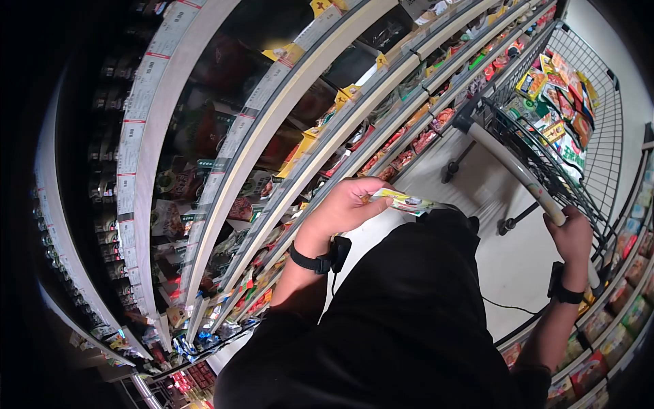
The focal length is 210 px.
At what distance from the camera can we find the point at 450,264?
333mm

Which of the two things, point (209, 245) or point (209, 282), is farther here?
point (209, 282)

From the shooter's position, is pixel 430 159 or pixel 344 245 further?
pixel 430 159

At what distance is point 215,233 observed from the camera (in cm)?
44.9

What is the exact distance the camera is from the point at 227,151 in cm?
33.0

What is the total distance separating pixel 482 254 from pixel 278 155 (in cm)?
127.4

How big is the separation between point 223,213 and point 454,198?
48.59 inches

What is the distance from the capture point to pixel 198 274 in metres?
0.53

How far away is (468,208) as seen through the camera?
1172mm

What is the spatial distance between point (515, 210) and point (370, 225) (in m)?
0.99

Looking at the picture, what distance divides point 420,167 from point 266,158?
39.77 inches

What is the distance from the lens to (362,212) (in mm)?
301

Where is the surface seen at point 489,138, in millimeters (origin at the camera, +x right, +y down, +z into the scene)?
(231, -123, 277)

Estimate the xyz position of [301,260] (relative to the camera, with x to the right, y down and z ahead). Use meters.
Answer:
(-0.082, 0.080, 0.331)

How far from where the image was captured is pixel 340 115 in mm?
487

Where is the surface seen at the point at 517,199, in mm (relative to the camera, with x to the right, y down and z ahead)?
(1068, -78, 1023)

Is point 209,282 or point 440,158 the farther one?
point 440,158

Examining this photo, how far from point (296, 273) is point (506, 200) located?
4.418 ft

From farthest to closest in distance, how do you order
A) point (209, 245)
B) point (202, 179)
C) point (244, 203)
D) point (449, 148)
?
1. point (449, 148)
2. point (244, 203)
3. point (209, 245)
4. point (202, 179)

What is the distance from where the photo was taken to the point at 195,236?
17.23 inches

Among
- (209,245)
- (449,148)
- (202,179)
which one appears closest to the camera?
(202,179)

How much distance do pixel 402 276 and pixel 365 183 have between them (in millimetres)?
151

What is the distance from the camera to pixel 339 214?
30.2 centimetres
